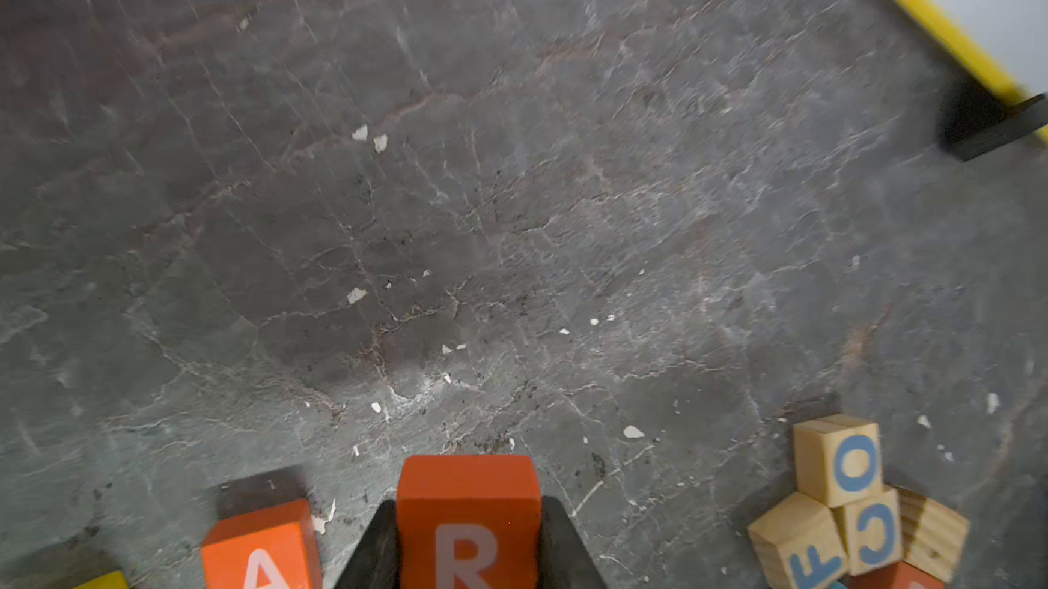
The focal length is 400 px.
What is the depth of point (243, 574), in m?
0.124
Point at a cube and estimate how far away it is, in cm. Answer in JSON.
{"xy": [838, 442], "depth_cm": 17.0}
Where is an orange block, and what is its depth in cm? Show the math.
Location: (466, 499)
Opposite edges: (401, 542), (537, 541)
Size in pixels = √((537 − 401)² + (542 − 541)²) = 136 px
Actual size ≈ 2.8 cm
Distance = focal length × actual size ÷ size in pixels = 400 × 2.8 ÷ 136 = 8.2 cm
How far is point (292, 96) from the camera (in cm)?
13.8
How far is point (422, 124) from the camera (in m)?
0.148
